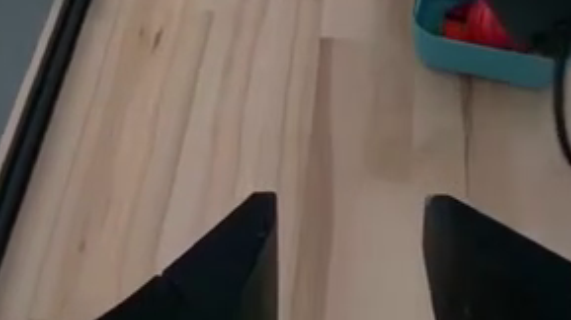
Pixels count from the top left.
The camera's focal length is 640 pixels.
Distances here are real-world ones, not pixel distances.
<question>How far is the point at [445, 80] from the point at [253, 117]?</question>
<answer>18.6 cm</answer>
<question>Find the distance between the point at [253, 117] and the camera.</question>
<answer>60.1 cm</answer>
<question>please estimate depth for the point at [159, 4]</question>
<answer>67.1 cm</answer>
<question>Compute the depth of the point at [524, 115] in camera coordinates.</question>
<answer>58.4 cm</answer>
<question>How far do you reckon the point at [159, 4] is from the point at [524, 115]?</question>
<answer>38.5 cm</answer>
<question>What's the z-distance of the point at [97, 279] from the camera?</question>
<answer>54.0 cm</answer>
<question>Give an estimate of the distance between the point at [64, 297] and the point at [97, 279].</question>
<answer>3.0 cm</answer>
